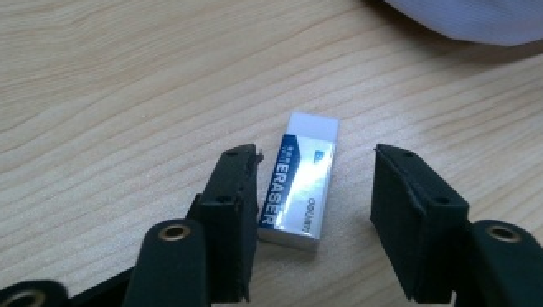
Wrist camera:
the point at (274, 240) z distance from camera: 0.11 m
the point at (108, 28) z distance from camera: 0.16 m
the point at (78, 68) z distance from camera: 0.15 m
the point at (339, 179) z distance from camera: 0.12 m
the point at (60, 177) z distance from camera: 0.12 m
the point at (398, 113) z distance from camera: 0.13 m
